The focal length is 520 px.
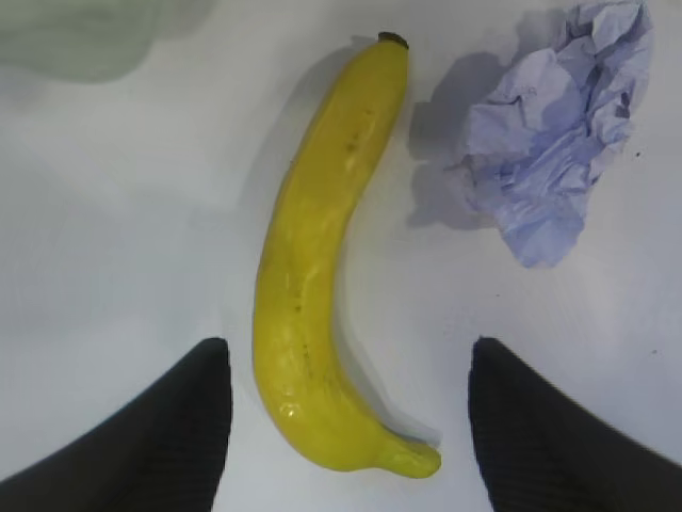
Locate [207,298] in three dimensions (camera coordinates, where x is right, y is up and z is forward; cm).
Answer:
(-6.4, -2.8, 24.9)

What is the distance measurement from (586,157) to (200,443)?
0.172m

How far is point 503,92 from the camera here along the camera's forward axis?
21.5cm

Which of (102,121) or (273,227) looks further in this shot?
(102,121)

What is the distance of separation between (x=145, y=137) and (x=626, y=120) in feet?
0.669

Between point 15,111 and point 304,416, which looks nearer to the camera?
point 304,416

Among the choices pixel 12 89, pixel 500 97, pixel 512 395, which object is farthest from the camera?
pixel 12 89

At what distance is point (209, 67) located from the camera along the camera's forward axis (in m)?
0.245

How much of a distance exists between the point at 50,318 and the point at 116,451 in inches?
7.96

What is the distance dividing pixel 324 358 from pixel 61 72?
178 millimetres

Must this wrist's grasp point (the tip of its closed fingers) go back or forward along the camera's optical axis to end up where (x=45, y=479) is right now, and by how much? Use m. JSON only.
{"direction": "back", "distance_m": 0.052}

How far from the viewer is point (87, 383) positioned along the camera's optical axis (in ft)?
0.819

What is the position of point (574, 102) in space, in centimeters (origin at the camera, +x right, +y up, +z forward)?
(9.4, 5.4, 21.2)

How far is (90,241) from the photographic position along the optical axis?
0.247 m

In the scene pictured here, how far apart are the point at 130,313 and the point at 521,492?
0.205m

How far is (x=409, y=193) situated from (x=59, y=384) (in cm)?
18.8

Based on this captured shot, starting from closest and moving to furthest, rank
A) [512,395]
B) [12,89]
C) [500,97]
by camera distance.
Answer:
1. [512,395]
2. [500,97]
3. [12,89]

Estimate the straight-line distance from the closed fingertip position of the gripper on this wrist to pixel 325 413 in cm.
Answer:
10.4

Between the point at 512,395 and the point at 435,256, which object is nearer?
the point at 512,395

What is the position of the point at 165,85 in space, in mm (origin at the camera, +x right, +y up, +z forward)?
(-82, 71, 245)

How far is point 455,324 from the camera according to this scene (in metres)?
0.251

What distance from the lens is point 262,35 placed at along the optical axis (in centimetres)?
24.5

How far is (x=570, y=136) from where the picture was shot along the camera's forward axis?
20.7cm

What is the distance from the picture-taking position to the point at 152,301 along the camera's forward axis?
24.8 centimetres

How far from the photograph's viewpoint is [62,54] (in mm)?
244

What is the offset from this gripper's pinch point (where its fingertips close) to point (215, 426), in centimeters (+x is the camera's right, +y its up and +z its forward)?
(-2.8, -0.6, -1.3)

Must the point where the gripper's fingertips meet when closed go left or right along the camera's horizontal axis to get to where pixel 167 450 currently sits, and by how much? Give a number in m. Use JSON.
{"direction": "left", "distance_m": 0.030}
